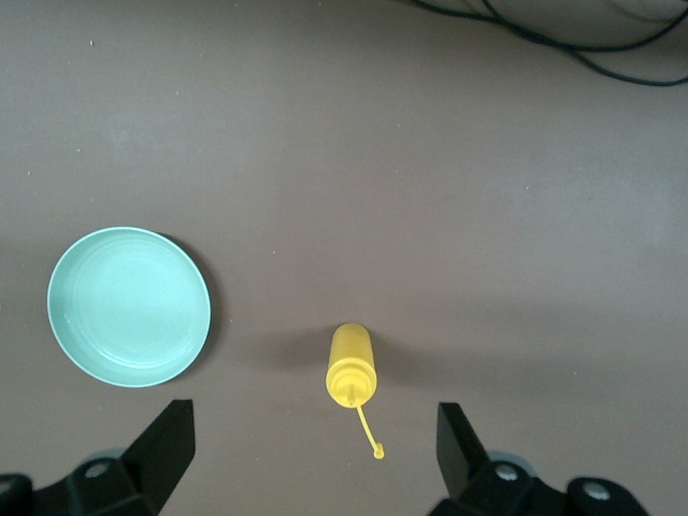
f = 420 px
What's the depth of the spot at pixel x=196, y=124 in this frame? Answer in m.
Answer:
0.496 m.
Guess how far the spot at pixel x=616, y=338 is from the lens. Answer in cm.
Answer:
Somewhere near 52.0 cm.
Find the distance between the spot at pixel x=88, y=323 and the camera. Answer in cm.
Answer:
Looks like 52.0 cm.
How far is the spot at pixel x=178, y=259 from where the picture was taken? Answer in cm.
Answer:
It's about 50.3 cm away.
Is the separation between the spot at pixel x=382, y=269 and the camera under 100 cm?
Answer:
yep
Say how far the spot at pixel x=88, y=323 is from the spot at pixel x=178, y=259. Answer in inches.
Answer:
approx 5.8 in
